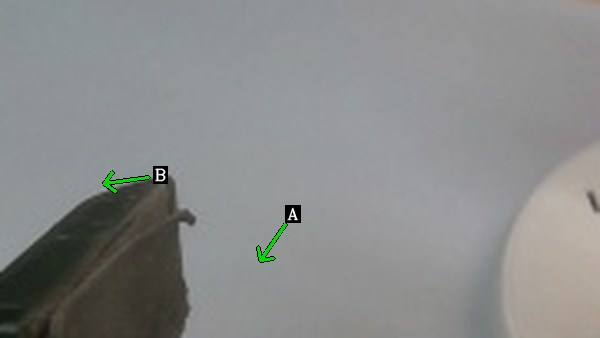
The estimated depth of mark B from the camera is 263 mm.
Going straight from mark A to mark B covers 71 mm.
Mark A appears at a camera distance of 227 mm.
